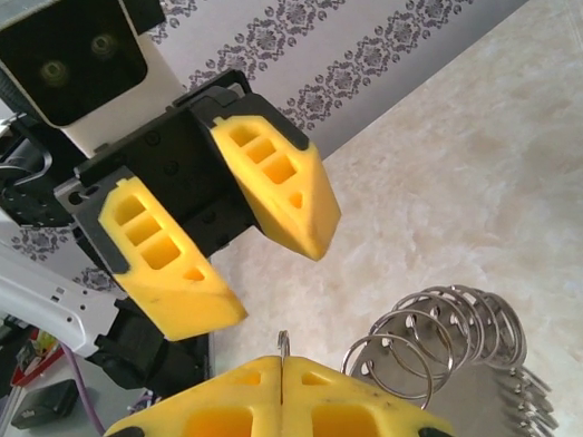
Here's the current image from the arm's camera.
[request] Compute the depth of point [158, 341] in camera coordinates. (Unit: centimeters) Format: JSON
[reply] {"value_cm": 52.1}
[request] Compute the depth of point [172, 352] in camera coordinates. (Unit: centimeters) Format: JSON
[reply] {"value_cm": 54.5}
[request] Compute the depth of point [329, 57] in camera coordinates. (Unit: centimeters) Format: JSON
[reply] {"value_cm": 70.8}
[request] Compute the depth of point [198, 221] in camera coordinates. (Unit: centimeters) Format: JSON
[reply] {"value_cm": 20.1}
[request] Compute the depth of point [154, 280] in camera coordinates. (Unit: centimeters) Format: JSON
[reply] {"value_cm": 13.4}
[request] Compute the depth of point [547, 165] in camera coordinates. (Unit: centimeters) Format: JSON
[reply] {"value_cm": 45.1}
